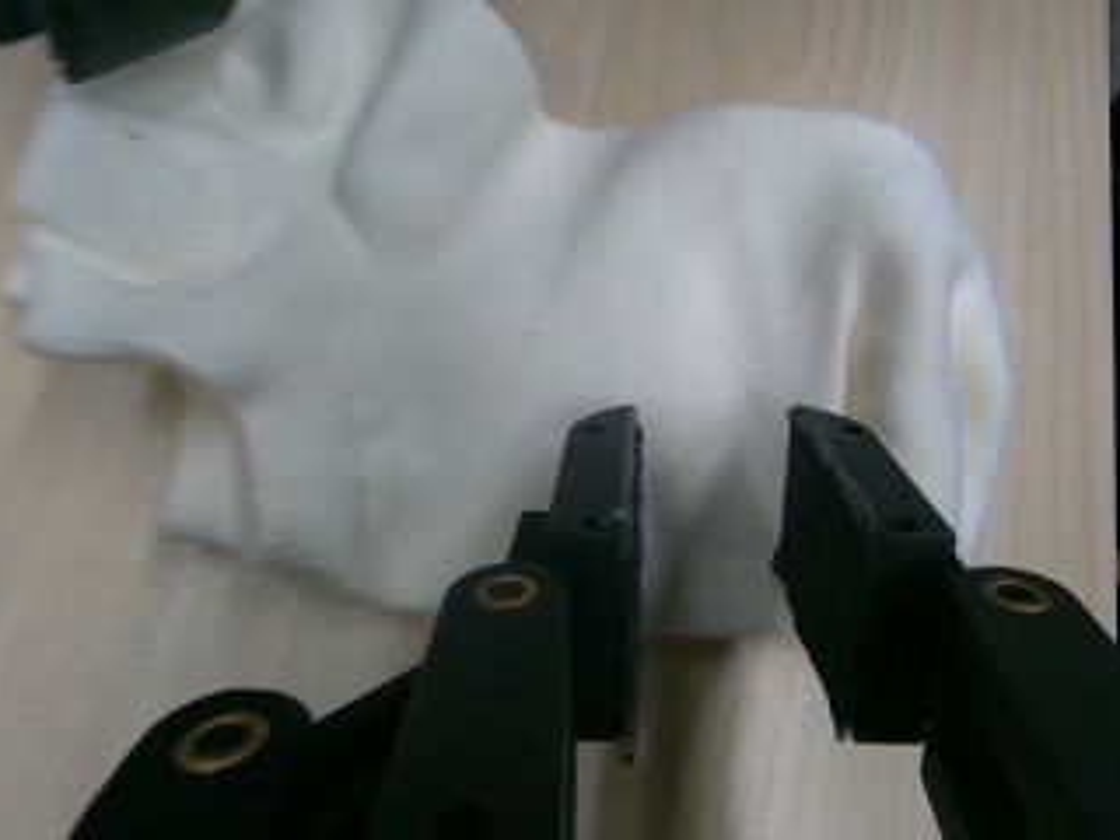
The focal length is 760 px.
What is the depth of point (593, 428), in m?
0.09
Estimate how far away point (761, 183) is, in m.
0.12
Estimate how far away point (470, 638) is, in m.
0.06
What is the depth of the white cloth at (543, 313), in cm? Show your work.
True size ≈ 14.3 cm
Opposite edges: (22, 267), (1002, 354)
Apparent size = √((1002 − 22)² + (354 − 267)²) = 984 px
Depth = focal length × true size ÷ apparent size = 760 × 14.3 ÷ 984 = 11.0 cm
